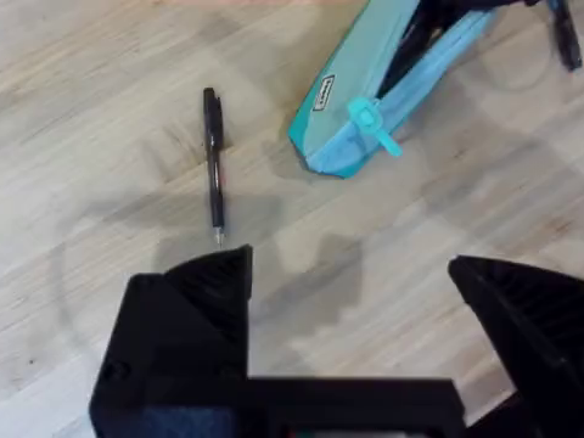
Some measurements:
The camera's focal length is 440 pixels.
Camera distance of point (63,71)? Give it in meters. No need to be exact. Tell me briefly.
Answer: Point (63,71) sits 0.38 meters from the camera.
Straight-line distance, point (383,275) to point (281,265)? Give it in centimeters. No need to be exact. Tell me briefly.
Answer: A straight line from point (383,275) to point (281,265) would be 10 centimeters long.
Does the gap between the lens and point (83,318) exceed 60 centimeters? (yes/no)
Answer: no
